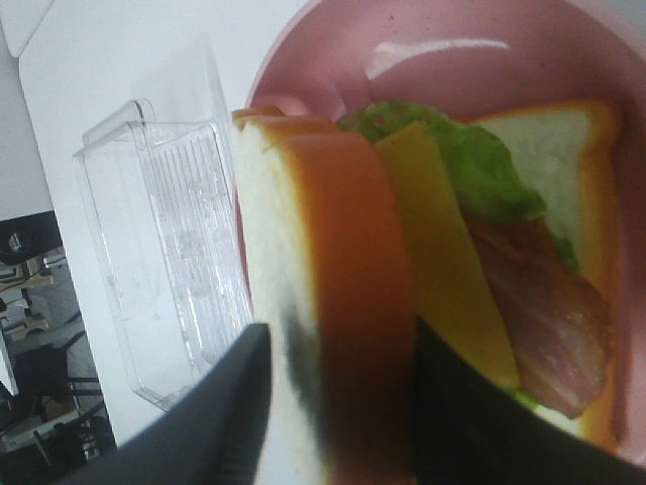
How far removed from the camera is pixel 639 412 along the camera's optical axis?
5.81 inches

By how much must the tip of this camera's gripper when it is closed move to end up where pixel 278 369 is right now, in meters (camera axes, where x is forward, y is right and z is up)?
(0.009, -0.012, -0.006)

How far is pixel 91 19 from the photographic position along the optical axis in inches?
16.60

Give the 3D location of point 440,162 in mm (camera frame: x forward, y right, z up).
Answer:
(147, 34, 18)

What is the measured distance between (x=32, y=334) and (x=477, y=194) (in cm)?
300.8

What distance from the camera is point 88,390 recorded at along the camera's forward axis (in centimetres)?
320.5

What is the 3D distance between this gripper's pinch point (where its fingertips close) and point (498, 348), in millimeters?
50

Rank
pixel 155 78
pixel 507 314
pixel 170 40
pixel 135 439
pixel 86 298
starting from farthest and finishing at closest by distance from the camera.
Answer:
pixel 86 298
pixel 155 78
pixel 170 40
pixel 507 314
pixel 135 439

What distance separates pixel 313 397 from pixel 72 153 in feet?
1.795

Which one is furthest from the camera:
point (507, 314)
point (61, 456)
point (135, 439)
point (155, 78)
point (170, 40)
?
point (61, 456)

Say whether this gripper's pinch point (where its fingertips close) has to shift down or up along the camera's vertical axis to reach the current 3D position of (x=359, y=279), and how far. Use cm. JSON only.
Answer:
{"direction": "up", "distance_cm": 2.1}

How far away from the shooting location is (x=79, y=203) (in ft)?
1.922

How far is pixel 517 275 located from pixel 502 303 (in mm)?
10

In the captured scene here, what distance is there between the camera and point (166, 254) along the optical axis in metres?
0.401

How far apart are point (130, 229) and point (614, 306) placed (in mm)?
365

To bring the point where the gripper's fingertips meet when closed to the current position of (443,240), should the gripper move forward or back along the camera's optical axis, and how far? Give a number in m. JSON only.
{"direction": "forward", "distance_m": 0.023}

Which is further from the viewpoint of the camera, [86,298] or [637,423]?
[86,298]

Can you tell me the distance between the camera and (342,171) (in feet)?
0.313

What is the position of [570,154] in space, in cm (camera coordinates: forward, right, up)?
(12.8, 6.2, 1.8)

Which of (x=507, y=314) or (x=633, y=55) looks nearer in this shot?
(x=633, y=55)

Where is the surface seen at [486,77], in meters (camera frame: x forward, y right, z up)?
(0.160, 0.051, 0.046)

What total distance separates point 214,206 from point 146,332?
5.70 inches

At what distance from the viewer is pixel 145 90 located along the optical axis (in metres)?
0.374

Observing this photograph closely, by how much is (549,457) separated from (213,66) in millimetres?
276

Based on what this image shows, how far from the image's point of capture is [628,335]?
14.4 centimetres

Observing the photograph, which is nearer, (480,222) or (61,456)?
(480,222)

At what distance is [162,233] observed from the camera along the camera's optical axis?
1.311ft
